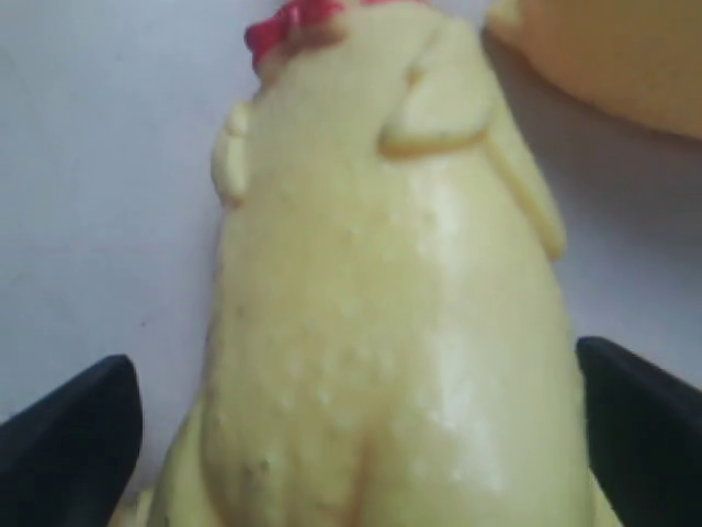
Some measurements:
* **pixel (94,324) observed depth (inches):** 5.8
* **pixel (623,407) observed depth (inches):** 3.9
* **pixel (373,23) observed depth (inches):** 3.4
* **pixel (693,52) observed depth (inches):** 5.4
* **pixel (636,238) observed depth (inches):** 7.3
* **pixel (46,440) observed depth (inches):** 3.4
